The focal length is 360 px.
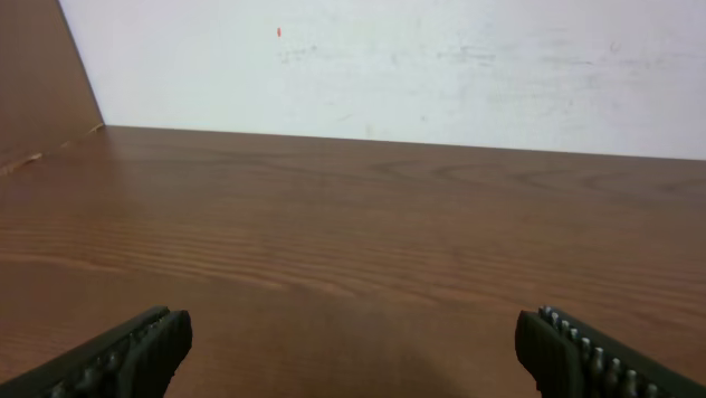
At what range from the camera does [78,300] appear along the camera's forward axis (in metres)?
0.318

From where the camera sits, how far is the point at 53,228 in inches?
16.05

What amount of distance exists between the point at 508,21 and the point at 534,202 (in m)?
0.254

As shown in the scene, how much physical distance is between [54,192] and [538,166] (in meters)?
0.677

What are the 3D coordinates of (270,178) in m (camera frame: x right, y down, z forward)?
(-0.114, -0.029, 0.507)

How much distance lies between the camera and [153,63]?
23.57 inches

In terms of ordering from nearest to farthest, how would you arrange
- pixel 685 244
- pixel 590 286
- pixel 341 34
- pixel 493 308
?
pixel 493 308, pixel 590 286, pixel 685 244, pixel 341 34

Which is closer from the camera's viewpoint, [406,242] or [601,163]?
[406,242]

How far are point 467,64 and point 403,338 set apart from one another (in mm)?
416

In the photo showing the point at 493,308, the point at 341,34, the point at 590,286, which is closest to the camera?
the point at 493,308

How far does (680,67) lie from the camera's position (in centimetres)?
49.8

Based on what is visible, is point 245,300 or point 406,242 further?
point 406,242

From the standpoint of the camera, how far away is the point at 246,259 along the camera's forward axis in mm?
364

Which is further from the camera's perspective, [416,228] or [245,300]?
[416,228]

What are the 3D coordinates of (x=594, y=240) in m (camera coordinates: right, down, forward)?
(0.262, 0.045, 0.388)

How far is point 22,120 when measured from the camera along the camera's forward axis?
53.9cm

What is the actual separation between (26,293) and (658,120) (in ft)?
2.649

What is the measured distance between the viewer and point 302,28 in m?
0.538

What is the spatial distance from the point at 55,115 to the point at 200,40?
0.876 ft

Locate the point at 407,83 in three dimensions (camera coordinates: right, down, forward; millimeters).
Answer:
(84, -179, 560)

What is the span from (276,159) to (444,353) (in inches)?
15.15

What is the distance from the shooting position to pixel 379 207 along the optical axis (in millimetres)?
446

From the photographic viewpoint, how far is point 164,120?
0.654m
